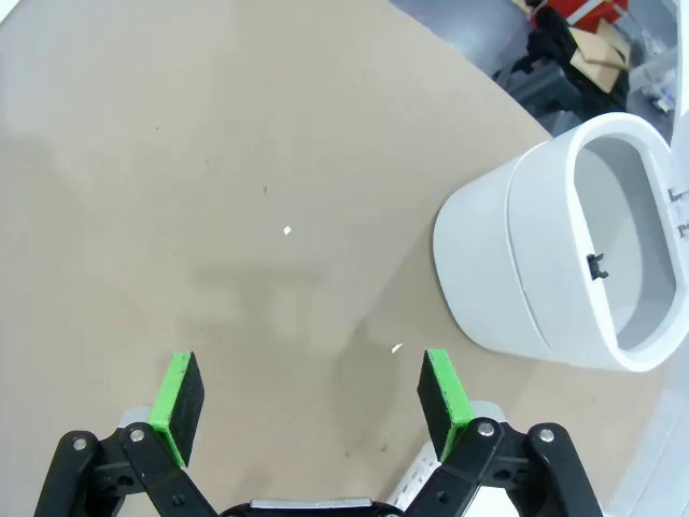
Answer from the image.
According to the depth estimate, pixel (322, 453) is 10 inches from the camera.
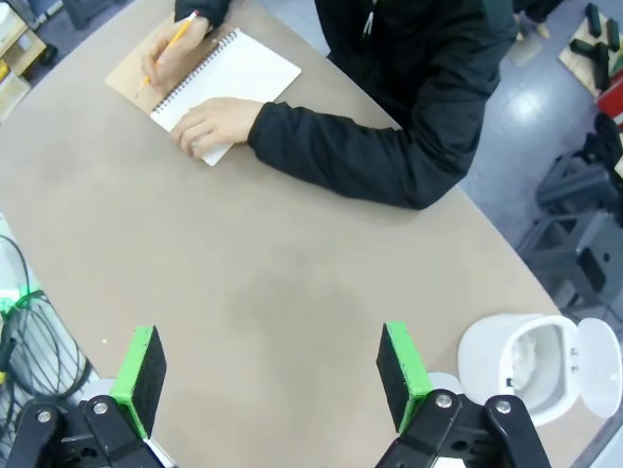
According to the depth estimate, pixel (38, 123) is 22 inches from the camera.
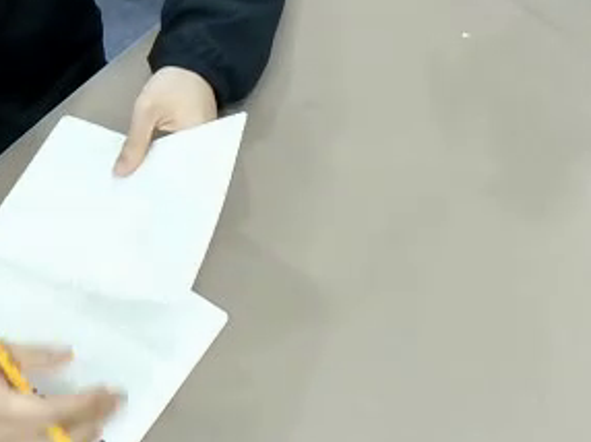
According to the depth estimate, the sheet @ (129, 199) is 23 inches from the camera.
